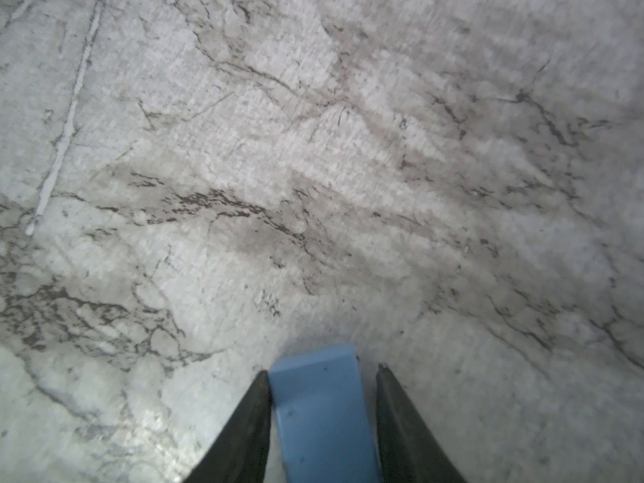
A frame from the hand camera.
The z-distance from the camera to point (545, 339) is 99 mm.
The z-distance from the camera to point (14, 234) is 117 mm.
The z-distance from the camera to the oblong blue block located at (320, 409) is 83 mm.
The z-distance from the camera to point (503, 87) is 111 mm.
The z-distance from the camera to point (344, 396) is 83 mm.
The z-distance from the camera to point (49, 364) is 109 mm.
